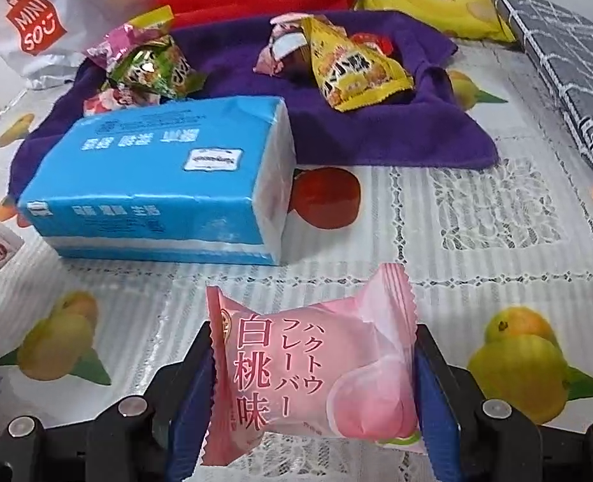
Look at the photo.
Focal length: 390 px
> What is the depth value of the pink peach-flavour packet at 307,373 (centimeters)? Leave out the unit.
9.4
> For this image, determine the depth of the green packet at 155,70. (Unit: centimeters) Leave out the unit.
30.2
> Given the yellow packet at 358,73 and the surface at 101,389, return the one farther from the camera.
yellow packet at 358,73
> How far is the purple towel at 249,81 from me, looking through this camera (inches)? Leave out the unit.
13.4
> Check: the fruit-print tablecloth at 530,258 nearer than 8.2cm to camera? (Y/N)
N
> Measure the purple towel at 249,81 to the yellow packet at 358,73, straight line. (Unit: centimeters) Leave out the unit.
14.1
